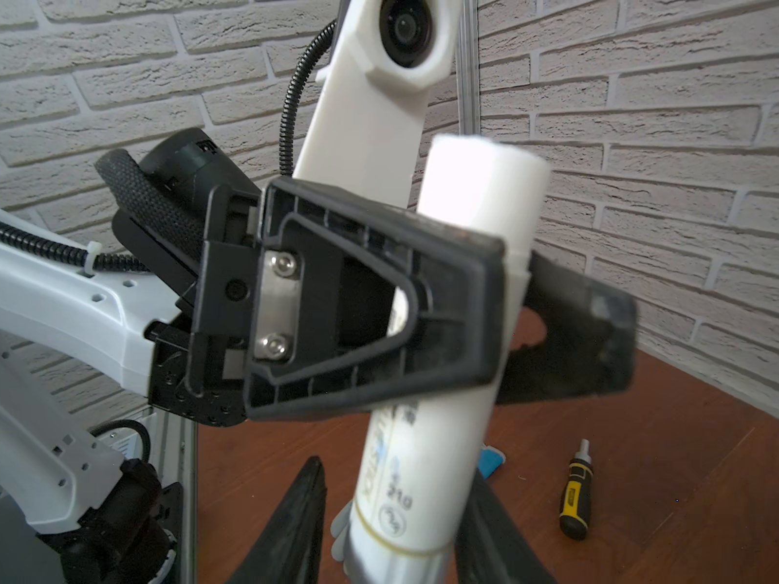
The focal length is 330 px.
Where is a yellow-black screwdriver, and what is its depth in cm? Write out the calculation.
Position in the image: (575, 500)
Edges: (573, 539), (581, 441)
Span in the image = √((581 − 573)² + (539 − 441)²) = 98 px
Real span ≈ 11.0 cm
Depth = focal length × real span ÷ span in the image = 330 × 11.0 ÷ 98 = 37.0 cm
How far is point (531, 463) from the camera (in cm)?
42.5
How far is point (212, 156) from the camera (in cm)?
16.7
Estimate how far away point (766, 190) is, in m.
0.393
